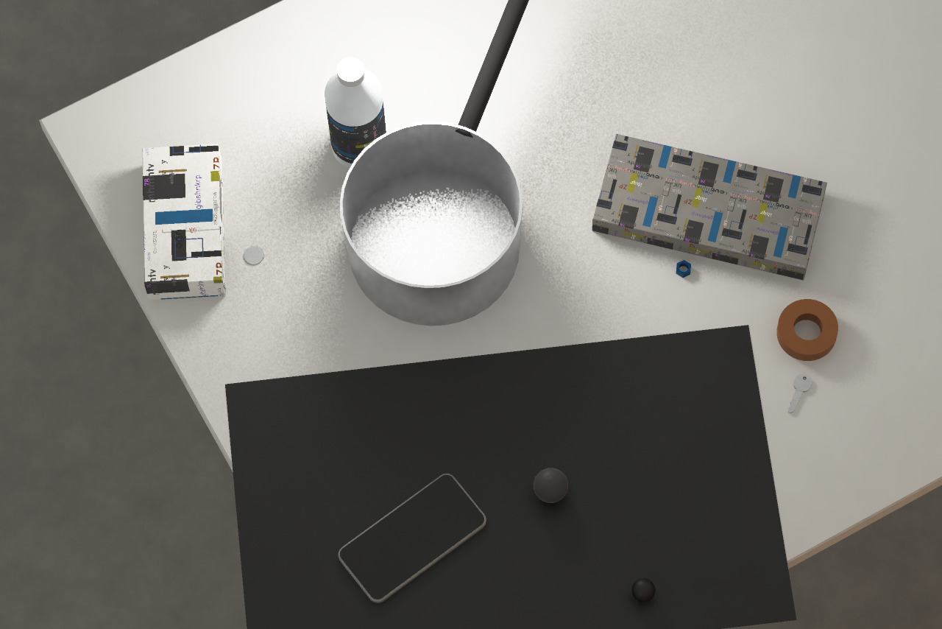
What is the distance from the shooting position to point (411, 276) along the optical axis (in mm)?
3351

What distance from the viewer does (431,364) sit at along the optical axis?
331.4 centimetres

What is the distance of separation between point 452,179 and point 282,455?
37.9cm

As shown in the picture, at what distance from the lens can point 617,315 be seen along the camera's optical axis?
3.33 metres

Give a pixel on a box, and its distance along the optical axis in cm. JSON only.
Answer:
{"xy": [183, 222], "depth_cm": 333.7}

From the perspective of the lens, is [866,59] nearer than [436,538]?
No

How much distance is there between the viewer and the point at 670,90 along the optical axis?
3.44 m

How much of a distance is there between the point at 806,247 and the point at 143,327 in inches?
52.29

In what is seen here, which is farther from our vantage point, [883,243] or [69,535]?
[69,535]

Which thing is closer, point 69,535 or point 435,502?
point 435,502

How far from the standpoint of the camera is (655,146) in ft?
11.08

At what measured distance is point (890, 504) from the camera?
324.3 centimetres

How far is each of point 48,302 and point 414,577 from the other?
4.293ft

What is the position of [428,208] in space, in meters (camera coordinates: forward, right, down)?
(3.383, -0.048, -0.120)

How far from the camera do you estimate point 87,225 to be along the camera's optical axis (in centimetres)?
440.6

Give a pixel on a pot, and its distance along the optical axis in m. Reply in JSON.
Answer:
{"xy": [437, 209], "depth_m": 3.382}

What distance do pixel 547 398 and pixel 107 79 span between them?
1429 mm

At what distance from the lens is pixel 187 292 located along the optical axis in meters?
3.34

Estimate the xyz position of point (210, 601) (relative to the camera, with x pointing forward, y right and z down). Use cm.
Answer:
(418.2, -36.5, 40.1)
